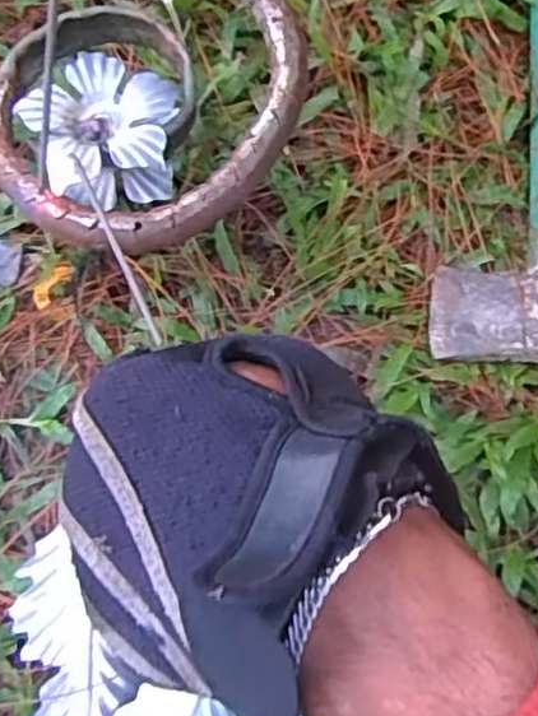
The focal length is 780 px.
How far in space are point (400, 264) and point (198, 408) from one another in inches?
11.54

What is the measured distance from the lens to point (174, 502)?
20.8cm

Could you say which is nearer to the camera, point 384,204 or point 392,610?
point 392,610

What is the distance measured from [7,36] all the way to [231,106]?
157 mm

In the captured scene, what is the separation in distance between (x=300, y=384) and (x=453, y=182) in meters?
0.31

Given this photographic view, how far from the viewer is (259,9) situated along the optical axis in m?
0.41

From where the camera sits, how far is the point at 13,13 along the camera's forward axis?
1.637 ft

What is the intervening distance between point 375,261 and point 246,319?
0.09 m

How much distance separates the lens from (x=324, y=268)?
0.46 meters

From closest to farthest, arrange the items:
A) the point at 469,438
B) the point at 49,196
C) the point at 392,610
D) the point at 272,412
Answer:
the point at 392,610
the point at 272,412
the point at 49,196
the point at 469,438

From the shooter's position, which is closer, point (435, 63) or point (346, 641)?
point (346, 641)

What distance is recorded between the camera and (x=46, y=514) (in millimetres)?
425

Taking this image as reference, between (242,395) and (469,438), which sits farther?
(469,438)

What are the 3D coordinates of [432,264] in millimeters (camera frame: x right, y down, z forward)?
(102, -58, 484)

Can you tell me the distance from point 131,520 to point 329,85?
0.36 meters

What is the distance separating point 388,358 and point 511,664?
289mm

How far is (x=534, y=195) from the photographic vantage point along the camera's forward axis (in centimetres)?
47.2

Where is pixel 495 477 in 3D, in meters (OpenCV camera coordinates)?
(0.124, 0.065, 0.437)

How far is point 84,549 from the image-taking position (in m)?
0.22

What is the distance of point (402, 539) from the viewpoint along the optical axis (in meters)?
0.19

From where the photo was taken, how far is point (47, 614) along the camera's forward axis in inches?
15.98

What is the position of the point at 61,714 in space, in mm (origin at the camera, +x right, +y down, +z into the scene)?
(-100, 170, 387)

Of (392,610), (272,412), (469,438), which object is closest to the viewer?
(392,610)
